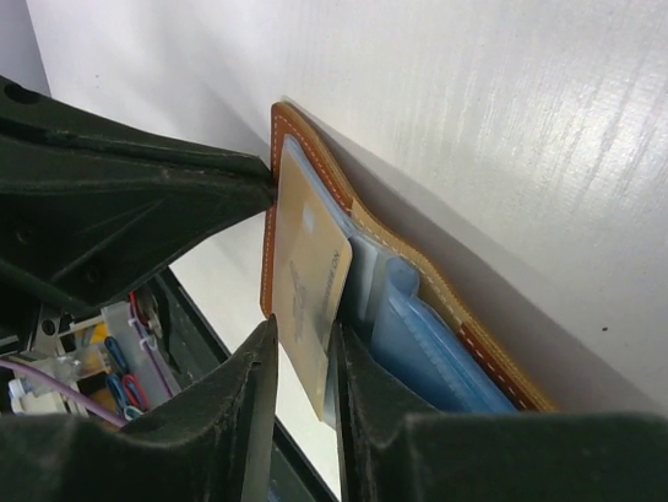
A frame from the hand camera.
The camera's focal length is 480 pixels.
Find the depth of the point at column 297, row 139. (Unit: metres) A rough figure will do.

0.15

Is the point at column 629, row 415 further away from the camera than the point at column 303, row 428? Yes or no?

no

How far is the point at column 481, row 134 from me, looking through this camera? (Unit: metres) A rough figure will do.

0.10

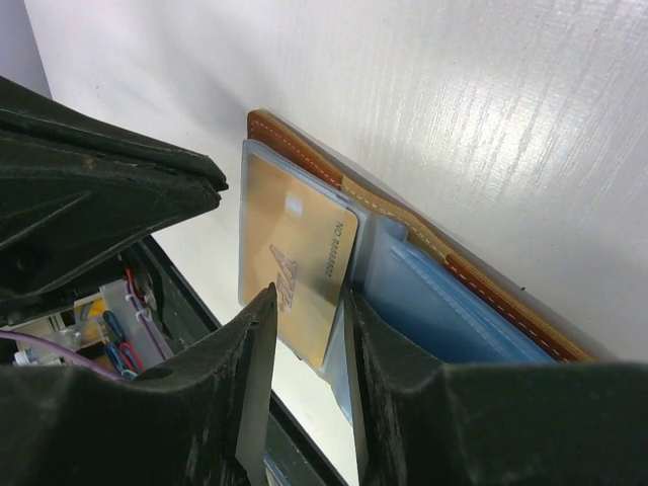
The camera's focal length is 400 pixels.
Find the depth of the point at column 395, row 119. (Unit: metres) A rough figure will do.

0.11

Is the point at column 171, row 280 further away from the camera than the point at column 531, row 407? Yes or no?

yes

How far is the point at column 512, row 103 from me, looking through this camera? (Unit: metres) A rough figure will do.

0.09

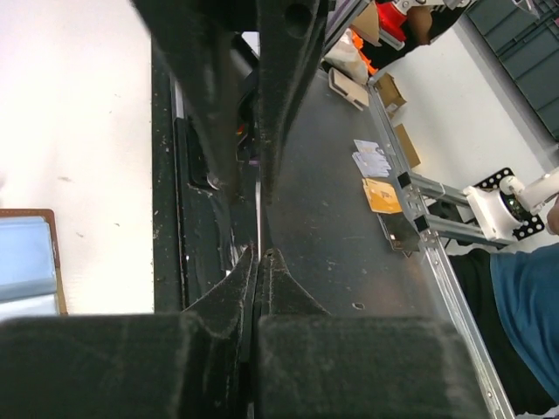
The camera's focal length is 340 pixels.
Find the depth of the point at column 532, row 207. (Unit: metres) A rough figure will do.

0.84

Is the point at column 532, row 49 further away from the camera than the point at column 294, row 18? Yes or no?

yes

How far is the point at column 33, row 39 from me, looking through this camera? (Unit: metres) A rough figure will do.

0.39

